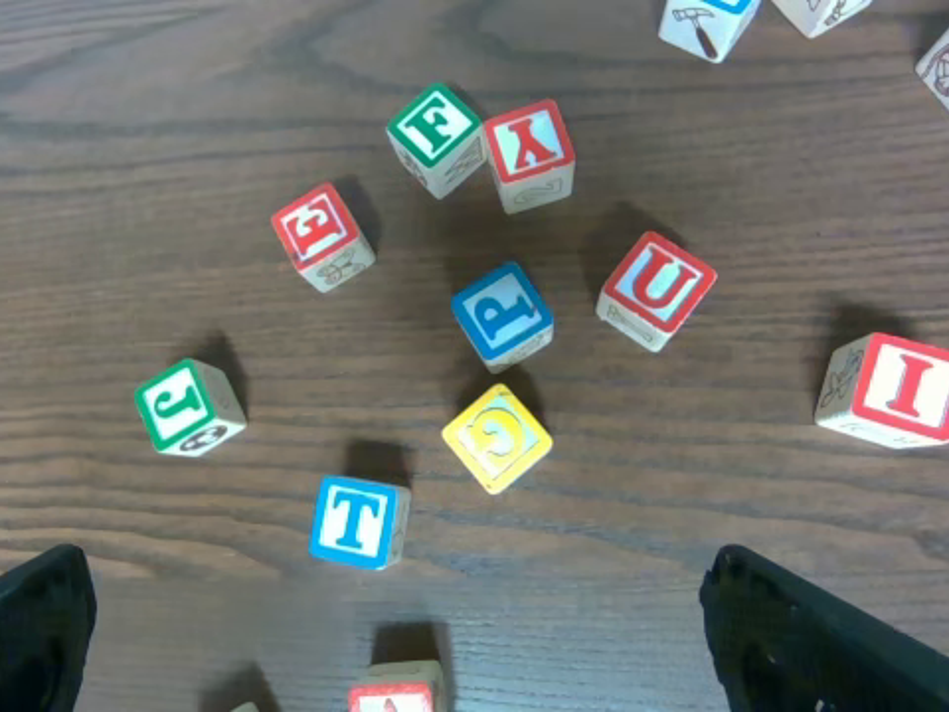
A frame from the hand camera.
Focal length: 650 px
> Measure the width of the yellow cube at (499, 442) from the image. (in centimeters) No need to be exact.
3 centimeters.
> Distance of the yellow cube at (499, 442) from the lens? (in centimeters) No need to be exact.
23 centimeters.
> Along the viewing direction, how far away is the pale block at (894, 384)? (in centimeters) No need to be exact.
21 centimeters.
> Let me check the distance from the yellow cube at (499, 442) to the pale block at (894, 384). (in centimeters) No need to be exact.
13 centimeters.
